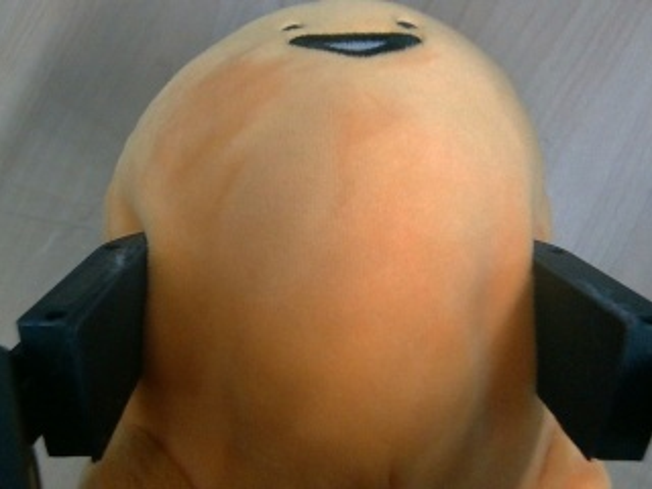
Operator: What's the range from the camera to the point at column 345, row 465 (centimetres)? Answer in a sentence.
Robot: From the lens, the point at column 345, row 465 is about 8 centimeters away.
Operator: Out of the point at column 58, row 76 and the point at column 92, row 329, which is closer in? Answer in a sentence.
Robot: Looking at the point at column 58, row 76 and the point at column 92, row 329, what sits nearer the lens is the point at column 92, row 329.
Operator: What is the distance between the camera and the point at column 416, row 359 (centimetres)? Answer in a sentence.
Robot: The range from the camera to the point at column 416, row 359 is 8 centimeters.
